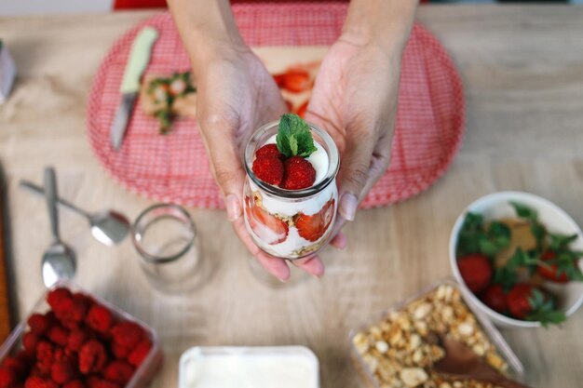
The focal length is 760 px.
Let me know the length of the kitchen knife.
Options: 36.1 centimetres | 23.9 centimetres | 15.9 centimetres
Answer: 15.9 centimetres
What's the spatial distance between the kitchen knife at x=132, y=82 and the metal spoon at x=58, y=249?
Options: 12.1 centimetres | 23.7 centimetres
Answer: 23.7 centimetres
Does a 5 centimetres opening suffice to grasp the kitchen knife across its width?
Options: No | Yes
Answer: Yes
